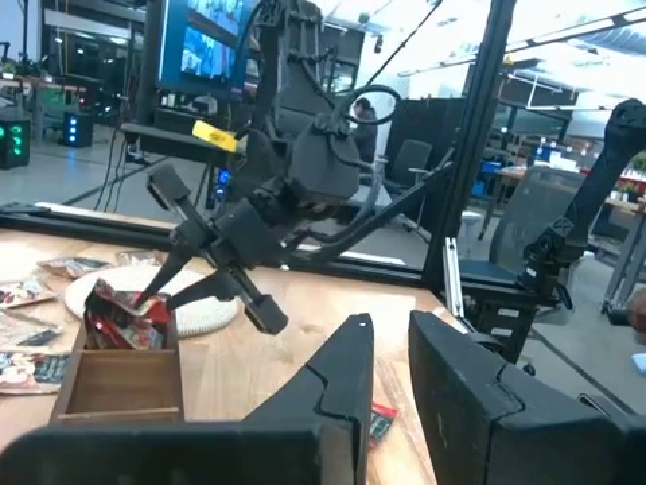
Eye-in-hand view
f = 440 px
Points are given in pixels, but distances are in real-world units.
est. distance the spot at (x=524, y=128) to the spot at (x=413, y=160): 1.23 m
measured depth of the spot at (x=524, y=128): 4.55 m
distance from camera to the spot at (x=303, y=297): 0.66 m
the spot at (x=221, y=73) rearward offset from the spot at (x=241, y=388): 1.07 m
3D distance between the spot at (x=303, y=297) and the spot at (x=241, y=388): 0.26 m
